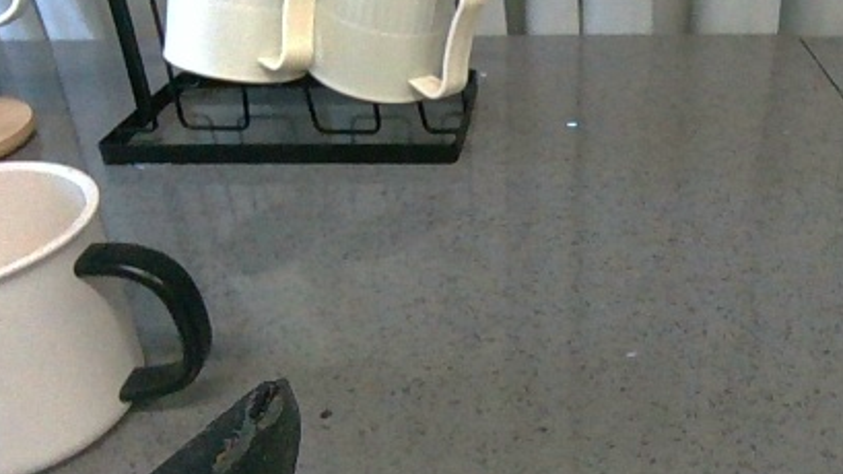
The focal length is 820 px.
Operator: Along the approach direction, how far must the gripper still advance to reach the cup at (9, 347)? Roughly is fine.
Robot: 131 millimetres
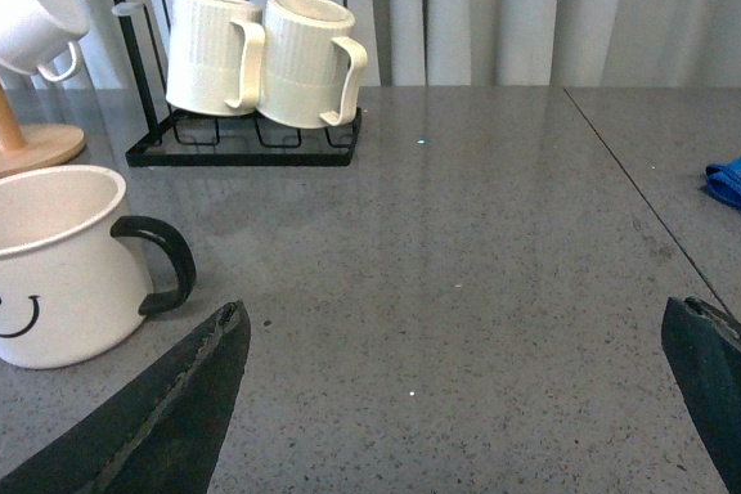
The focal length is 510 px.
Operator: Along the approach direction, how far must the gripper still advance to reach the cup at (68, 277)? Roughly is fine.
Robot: 131 millimetres
